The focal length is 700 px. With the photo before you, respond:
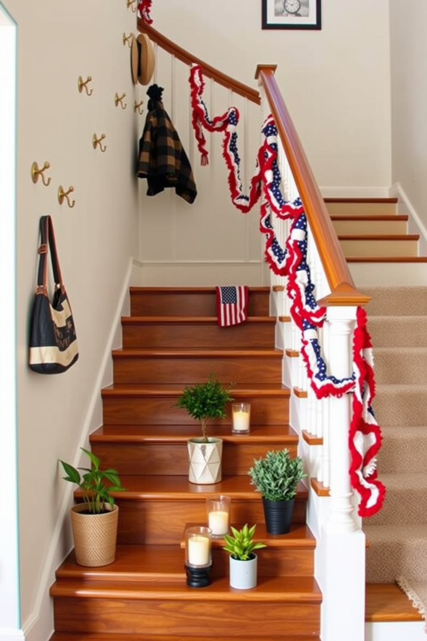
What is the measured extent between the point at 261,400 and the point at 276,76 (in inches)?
113

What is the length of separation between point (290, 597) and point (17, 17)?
199 cm

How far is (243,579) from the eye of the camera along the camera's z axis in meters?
2.31

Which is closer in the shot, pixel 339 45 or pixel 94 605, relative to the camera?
pixel 94 605

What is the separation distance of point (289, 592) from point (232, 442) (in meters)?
0.70

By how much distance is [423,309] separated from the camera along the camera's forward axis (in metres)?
3.67

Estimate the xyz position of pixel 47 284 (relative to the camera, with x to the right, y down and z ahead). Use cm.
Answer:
(-55, -12, 229)

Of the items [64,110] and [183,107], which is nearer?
[64,110]

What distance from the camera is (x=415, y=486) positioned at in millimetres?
2621

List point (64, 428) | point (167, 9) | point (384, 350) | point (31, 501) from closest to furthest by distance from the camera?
1. point (31, 501)
2. point (64, 428)
3. point (384, 350)
4. point (167, 9)

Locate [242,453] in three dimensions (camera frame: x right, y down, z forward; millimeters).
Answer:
(122, 550, 2879)

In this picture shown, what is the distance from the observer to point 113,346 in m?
3.38

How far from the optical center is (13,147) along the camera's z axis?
202cm

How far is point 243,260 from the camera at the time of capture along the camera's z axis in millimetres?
4672

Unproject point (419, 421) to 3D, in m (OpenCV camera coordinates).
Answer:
(0.88, 0.43, 3.00)

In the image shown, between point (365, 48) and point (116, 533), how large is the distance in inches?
158

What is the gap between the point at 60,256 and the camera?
251 centimetres

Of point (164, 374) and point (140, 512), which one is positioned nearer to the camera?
point (140, 512)

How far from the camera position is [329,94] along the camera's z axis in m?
5.06

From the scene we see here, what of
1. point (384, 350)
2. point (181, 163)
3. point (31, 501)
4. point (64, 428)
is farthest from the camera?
point (181, 163)

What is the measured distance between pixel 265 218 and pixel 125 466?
4.59ft

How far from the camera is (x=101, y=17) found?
124 inches

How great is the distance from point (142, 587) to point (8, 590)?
0.47 m
